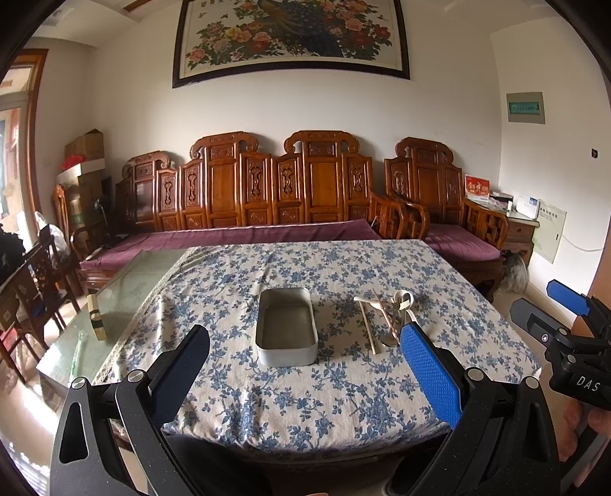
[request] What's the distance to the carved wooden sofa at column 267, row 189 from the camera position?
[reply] approximately 5.1 feet
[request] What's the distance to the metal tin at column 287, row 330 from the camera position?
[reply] approximately 1.7 feet
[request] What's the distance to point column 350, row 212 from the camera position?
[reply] approximately 5.3 feet
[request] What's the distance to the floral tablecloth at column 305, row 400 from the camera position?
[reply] approximately 1.1 feet
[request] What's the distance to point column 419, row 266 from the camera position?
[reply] approximately 2.6 feet
